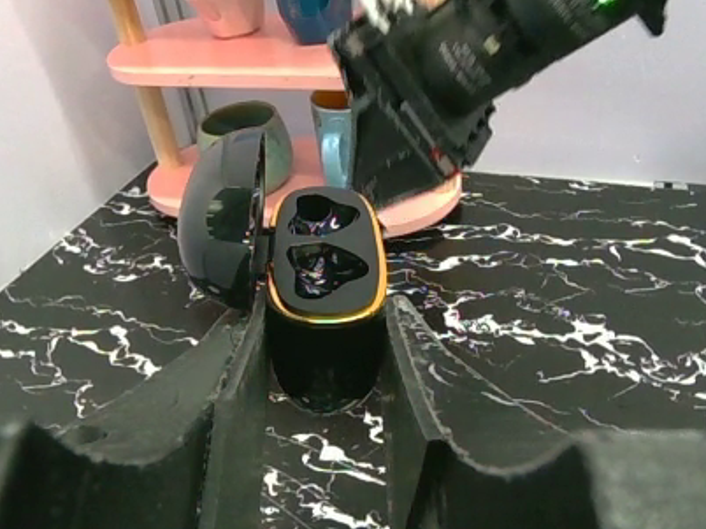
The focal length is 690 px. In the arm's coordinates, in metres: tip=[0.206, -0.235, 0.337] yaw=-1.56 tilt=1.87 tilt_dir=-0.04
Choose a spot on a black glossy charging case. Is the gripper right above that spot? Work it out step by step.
Black glossy charging case: at (316, 260)
Where the gripper would land: (323, 313)
Offset right in the image ≈ 0.002 m
Offset up in the image ≈ -0.004 m
Image right, in the arm's axes = (cos(yaw), sin(yaw)) = (cos(-1.56), sin(-1.56)) = (0.011, -1.000)
Image up, in the arm's axes = (-sin(yaw), cos(yaw)) = (1.000, 0.011)
Move = offset right × image right + offset up × image up = 0.002 × (0.011, -1.000) + (-0.004) × (1.000, 0.011) = (-0.004, -0.002) m
Target = tip + move = (0.206, -0.235) + (-0.004, -0.002) = (0.202, -0.237) m
Distance to move = √((-0.004)² + (-0.002)²) = 0.004 m
Lined up (within 0.02 m)? 0.004 < 0.02, so yes
